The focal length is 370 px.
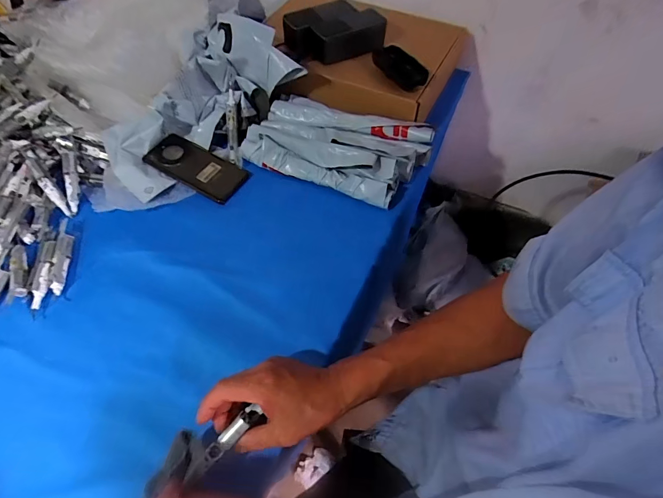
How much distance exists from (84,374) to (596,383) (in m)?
0.515

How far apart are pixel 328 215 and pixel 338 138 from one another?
0.127 metres

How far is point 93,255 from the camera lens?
0.532 m

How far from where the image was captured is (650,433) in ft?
0.620

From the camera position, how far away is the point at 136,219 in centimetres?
55.9

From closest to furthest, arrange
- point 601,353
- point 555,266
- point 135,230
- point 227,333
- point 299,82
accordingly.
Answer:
1. point 601,353
2. point 555,266
3. point 227,333
4. point 135,230
5. point 299,82

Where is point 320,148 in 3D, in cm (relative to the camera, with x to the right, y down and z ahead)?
(-1.8, -16.0, 59.4)

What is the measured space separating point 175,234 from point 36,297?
19.0cm

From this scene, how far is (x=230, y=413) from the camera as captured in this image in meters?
0.398

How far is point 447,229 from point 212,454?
79.2 cm

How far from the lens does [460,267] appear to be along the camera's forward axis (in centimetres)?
99.4

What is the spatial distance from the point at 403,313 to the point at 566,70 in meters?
0.680

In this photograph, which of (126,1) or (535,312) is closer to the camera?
(535,312)

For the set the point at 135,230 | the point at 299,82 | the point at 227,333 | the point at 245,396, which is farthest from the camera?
the point at 299,82

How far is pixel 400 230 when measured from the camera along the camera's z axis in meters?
0.579

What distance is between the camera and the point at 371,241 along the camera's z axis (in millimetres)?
552

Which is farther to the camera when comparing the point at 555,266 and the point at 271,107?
the point at 271,107

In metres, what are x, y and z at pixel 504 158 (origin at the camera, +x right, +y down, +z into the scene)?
(0.404, -0.210, 0.869)

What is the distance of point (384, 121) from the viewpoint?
0.600 metres

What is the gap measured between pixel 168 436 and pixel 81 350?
6.47 inches

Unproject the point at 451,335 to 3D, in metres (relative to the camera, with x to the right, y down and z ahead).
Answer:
(0.125, 0.091, 0.390)

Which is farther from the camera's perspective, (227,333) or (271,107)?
(271,107)

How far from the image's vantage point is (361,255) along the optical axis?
1.784 ft
